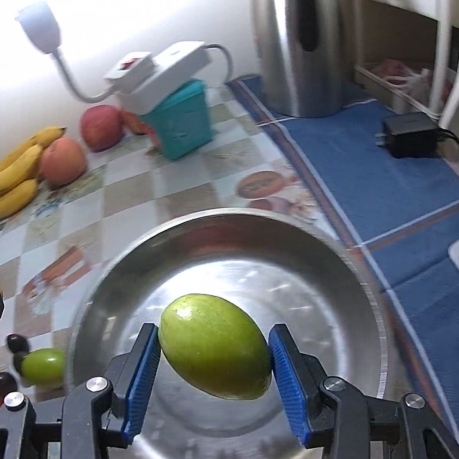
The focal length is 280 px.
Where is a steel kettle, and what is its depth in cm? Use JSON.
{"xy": [296, 79], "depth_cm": 30.9}
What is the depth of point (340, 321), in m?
0.19
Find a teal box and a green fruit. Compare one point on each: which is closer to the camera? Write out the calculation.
Teal box: at (180, 120), depth ≈ 30.3 cm
Green fruit: at (211, 341), depth ≈ 10.0 cm
Compare the depths: 10.0 < 30.3
Answer: green fruit
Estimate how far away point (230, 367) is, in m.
0.10
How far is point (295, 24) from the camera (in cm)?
20.9
